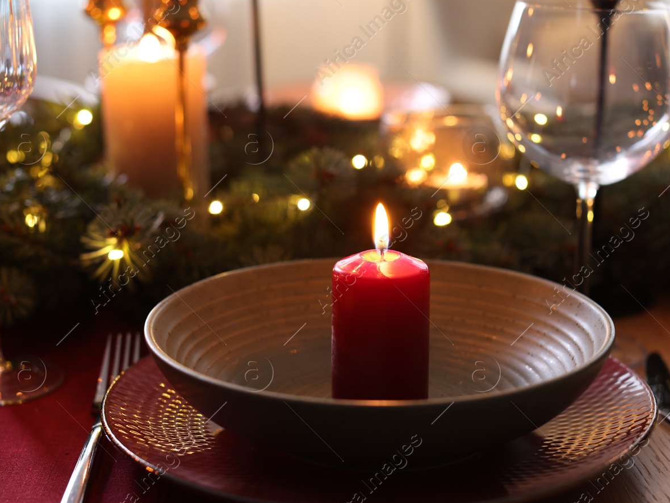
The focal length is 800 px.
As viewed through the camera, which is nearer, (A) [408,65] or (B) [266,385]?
(B) [266,385]

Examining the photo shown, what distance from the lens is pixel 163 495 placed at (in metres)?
0.45

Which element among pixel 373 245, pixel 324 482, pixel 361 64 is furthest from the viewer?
pixel 361 64

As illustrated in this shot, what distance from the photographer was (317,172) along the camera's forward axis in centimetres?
75

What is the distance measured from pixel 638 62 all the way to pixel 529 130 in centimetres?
10

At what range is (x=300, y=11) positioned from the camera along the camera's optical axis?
3.35 metres

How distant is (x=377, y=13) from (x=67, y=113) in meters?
2.67

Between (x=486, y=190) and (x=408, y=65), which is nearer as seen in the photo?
(x=486, y=190)

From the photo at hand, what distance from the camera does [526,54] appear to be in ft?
2.07

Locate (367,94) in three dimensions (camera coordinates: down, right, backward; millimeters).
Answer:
(-339, 71, -1736)

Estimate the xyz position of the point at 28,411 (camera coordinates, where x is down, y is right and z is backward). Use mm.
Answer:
(110, -210, -559)

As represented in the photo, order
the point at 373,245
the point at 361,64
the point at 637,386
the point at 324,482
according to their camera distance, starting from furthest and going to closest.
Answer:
the point at 361,64 > the point at 373,245 > the point at 637,386 > the point at 324,482

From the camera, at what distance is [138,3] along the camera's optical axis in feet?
4.12

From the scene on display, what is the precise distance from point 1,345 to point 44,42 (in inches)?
103

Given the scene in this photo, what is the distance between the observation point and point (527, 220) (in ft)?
2.59

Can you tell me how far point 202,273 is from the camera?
0.69 meters

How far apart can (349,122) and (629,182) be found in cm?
42

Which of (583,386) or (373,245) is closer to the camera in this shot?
(583,386)

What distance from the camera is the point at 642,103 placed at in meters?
0.63

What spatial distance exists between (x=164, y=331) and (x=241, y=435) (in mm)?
88

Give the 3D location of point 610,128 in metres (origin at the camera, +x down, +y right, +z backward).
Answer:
(-0.10, 0.22, -0.64)

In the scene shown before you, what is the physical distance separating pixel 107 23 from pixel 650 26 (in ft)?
1.93

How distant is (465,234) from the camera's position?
742 mm
